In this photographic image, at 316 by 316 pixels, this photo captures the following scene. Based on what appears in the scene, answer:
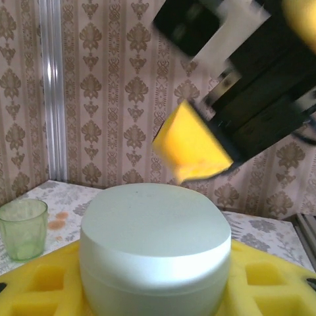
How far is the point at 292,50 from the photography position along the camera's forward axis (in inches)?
6.37

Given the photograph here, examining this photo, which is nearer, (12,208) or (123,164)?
(12,208)

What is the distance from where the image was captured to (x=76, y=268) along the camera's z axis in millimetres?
66

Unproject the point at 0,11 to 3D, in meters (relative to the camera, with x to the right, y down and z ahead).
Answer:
(-0.361, -0.336, 0.570)

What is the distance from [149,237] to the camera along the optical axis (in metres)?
0.056

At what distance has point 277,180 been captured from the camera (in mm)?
690

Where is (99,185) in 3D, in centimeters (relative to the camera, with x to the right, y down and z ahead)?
(-19.0, 9.1, 83.0)

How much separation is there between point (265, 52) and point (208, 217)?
144 millimetres

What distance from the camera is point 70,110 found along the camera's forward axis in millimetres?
784

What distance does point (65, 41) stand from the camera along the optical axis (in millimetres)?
729

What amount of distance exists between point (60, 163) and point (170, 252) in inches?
33.01

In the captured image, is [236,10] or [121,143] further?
[121,143]

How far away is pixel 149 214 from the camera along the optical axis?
0.067 m

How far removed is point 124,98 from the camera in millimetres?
732

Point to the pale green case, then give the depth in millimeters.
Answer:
[154, 240], 55 millimeters

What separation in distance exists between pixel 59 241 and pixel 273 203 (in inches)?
21.82

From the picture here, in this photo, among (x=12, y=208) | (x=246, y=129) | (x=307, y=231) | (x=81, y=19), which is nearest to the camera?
(x=246, y=129)

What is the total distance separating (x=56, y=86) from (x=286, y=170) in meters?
0.691
